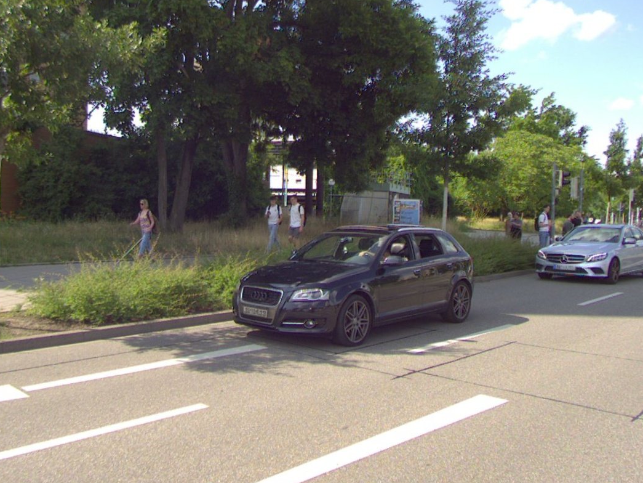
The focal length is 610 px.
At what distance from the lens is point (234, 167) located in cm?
2660

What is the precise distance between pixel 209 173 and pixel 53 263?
16888 mm

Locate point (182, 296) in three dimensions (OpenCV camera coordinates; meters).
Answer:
(-2.10, 0.80, 9.04)

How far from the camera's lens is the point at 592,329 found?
9118 millimetres

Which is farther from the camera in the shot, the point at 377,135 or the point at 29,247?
the point at 377,135

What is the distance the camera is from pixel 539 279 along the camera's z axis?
16.3 metres

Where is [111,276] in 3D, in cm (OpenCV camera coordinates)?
(-315, 52, 885)

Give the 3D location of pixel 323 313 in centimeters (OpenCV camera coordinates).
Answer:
(1, 81, 725)

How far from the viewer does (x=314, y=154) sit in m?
23.2

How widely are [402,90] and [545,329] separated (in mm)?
11645

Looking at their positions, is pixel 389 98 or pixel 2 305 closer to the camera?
pixel 2 305

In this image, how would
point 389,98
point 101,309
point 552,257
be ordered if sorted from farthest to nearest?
point 389,98 > point 552,257 > point 101,309

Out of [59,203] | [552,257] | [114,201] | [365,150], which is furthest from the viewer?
[114,201]

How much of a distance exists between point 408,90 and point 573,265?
234 inches

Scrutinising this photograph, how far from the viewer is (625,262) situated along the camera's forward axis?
16406 mm

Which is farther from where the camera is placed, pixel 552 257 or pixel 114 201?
pixel 114 201

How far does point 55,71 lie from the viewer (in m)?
7.28

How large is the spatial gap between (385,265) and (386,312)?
0.59 metres

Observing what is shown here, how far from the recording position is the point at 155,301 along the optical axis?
8524 millimetres

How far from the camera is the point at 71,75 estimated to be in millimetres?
7376

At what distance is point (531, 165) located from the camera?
49.2 meters

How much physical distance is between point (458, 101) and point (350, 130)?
567 cm

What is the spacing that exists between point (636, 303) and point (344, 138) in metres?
12.2
